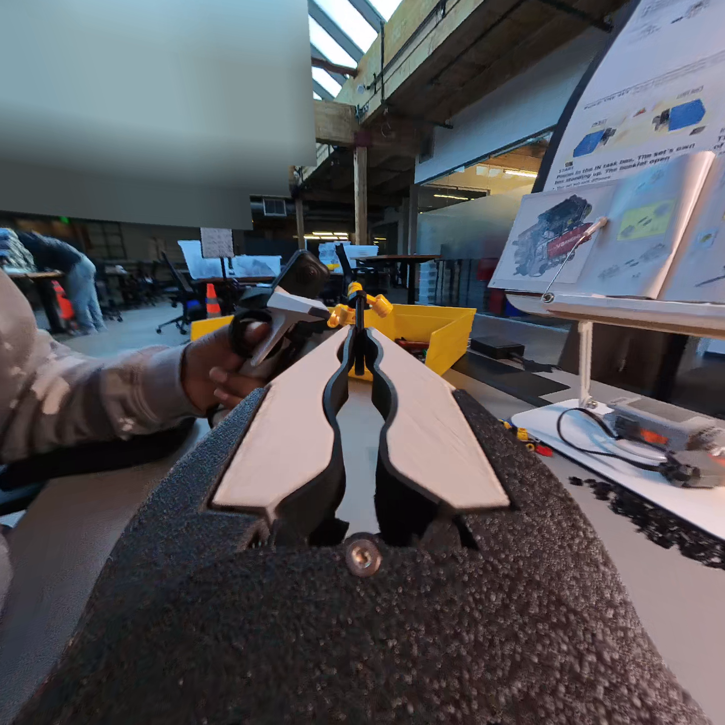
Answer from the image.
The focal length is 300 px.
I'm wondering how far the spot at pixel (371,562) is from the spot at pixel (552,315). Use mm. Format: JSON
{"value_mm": 382}
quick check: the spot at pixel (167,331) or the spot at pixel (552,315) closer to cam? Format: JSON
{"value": "spot at pixel (552,315)"}
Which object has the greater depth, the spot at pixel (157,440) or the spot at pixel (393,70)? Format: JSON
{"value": "spot at pixel (393,70)"}
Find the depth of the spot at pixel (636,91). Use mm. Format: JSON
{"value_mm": 324}
